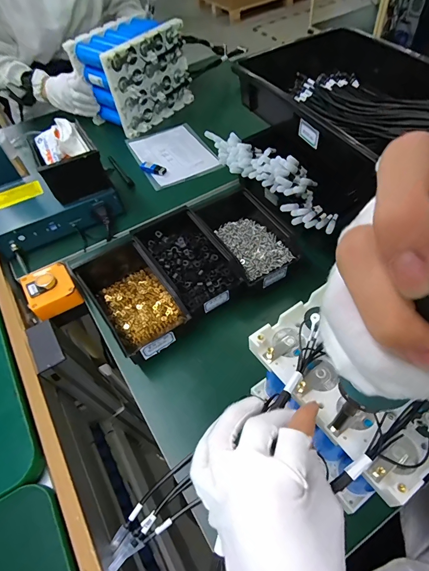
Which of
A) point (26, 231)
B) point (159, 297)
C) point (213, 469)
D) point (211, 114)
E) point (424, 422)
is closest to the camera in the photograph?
point (213, 469)

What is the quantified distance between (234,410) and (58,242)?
53.9cm

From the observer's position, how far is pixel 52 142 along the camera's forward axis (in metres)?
0.640

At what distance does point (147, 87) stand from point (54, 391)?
73.6 centimetres

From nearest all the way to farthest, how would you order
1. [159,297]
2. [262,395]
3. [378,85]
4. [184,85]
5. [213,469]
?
1. [213,469]
2. [262,395]
3. [159,297]
4. [378,85]
5. [184,85]

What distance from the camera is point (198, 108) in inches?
43.71

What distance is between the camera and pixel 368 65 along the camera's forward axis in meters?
0.740

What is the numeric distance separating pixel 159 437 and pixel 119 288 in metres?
0.249

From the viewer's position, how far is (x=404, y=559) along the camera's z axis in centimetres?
34.8

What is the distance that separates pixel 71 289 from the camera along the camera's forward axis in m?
0.531

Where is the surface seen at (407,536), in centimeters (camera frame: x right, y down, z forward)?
(24.3, 31.8, 37.1)

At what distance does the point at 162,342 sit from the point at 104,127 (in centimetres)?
71.0

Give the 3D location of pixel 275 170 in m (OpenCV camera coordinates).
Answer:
(0.088, -0.159, 0.479)

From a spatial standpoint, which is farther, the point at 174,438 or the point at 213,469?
the point at 174,438

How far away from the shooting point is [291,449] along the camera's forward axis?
0.647 ft

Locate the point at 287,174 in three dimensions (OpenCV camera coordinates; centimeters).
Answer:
(10.8, -15.9, 49.1)

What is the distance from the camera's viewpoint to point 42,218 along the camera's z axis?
626 millimetres

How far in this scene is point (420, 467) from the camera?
22.8cm

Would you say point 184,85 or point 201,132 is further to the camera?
point 201,132

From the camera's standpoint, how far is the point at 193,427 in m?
0.428

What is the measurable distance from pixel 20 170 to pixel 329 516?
0.859 m

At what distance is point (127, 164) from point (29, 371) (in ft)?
1.770

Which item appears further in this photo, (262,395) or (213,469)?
(262,395)
